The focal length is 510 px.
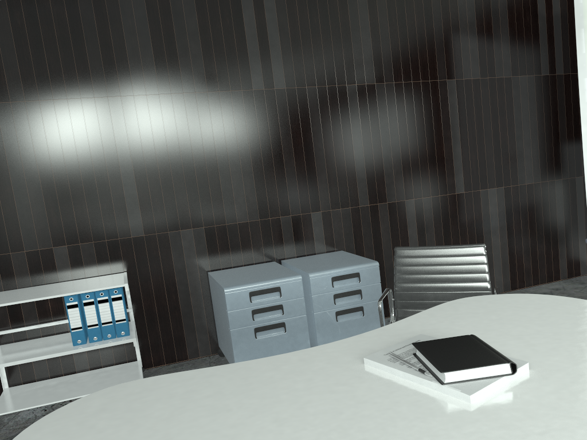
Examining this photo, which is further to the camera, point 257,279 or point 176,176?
point 176,176

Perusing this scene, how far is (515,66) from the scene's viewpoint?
4111 mm

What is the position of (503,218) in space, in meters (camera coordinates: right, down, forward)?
(1.72, -0.01, 4.17)

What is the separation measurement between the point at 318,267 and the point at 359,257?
1.09 feet

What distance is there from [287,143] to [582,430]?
9.34ft

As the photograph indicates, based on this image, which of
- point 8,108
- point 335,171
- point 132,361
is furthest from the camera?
point 335,171

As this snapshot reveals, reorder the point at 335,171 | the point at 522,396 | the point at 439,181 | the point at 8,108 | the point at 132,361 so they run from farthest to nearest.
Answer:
the point at 439,181, the point at 335,171, the point at 132,361, the point at 8,108, the point at 522,396

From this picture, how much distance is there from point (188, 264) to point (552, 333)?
247cm

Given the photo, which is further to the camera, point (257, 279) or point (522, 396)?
point (257, 279)

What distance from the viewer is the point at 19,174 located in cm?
300

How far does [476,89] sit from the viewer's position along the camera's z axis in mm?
4001

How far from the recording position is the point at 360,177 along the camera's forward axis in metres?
3.72

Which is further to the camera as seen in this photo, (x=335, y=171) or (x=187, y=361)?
(x=335, y=171)

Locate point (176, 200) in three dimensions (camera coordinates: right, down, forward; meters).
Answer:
(-0.76, -0.12, 3.30)

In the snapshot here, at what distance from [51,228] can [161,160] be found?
30.6 inches

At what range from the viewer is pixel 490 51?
4.03 m

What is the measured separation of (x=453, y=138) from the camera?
396cm

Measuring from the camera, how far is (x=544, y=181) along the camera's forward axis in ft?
14.0

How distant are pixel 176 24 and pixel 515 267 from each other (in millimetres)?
3235

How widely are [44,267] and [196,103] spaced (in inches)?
54.5

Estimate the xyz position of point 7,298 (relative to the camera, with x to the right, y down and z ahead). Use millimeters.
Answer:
(-1577, 431, 2800)

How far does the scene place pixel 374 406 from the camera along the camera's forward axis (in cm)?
103

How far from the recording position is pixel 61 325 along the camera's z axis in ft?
10.3
